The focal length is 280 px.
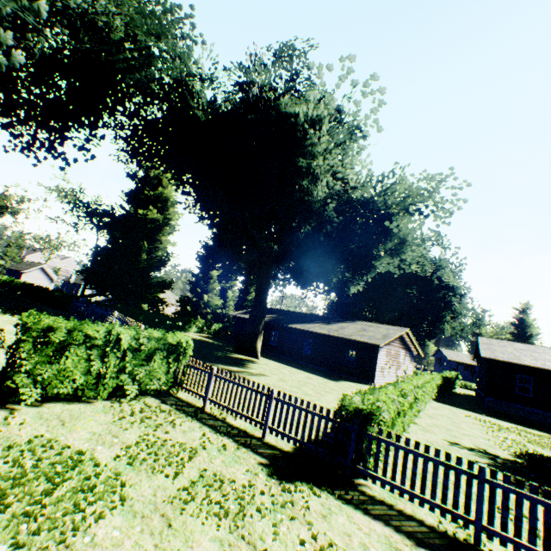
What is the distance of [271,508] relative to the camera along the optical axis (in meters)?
4.98

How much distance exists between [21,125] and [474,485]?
29936 millimetres

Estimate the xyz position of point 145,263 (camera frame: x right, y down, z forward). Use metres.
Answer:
(-18.14, -1.62, 38.31)

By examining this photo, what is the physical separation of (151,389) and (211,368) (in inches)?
98.6

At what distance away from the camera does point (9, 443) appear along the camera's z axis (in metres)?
5.21

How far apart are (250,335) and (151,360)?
673 inches

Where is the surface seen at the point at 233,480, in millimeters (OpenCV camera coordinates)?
(-838, 4123, 5531)

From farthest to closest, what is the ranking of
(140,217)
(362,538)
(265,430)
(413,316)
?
(413,316) → (140,217) → (265,430) → (362,538)

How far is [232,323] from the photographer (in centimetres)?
4584

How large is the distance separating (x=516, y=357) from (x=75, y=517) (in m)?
31.8

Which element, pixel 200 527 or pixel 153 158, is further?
pixel 153 158

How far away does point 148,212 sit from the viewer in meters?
39.9

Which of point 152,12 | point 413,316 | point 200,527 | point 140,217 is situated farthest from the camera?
point 413,316

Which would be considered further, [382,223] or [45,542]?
[382,223]

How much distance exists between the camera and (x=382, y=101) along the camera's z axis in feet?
70.4

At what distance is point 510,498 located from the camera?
7.51 metres

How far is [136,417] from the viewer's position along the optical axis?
742 cm

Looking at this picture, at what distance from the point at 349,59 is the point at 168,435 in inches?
1057

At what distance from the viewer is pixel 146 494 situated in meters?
4.65

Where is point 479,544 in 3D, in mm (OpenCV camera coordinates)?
(3821, 5028, 5148)

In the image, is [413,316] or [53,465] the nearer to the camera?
[53,465]

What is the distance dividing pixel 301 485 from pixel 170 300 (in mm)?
66699

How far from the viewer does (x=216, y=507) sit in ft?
15.4
